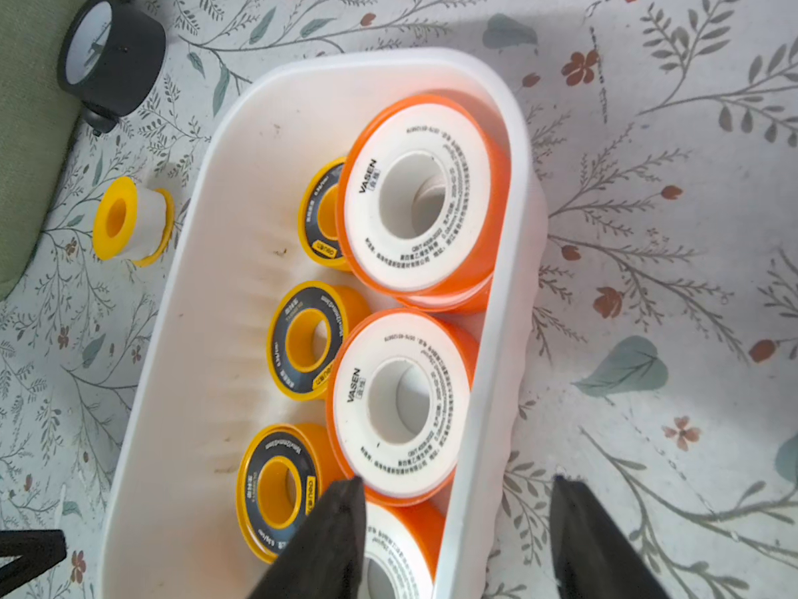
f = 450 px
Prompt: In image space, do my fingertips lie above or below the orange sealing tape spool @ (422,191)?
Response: Below.

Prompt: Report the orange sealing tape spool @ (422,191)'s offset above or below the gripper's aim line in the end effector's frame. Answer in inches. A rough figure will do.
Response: Up: 1 in.

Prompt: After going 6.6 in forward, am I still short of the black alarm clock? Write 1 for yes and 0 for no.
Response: 1

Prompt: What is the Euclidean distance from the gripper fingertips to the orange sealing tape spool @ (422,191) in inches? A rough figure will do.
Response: 4 in.

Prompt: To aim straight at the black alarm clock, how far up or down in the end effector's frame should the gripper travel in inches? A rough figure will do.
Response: Up: 3 in.

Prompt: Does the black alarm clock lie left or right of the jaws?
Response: Left.

